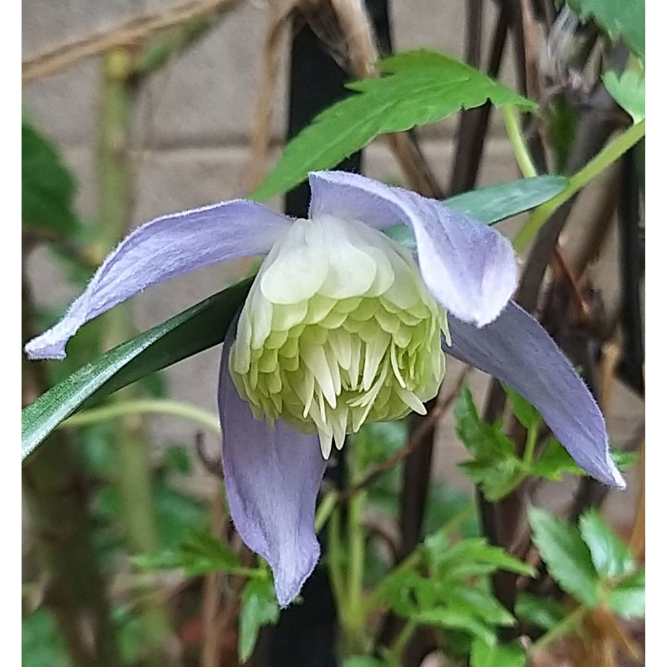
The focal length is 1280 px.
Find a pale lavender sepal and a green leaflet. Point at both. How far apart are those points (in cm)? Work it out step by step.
Pale lavender sepal: pixel (270, 488), depth ≈ 12.1 cm
Green leaflet: pixel (387, 113), depth ≈ 12.3 cm
Difference across the image ≈ 3.7 cm
Depth difference = 12.3 − 12.1 = 0.2 cm
Straight-line distance = √(difference across the image² + depth difference²) = √(3.7² + 0.2²) = 3.7 cm
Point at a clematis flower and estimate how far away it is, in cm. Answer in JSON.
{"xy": [341, 339], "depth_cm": 10.9}
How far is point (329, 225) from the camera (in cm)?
10.9
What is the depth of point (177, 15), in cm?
17.5
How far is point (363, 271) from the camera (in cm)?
10.6
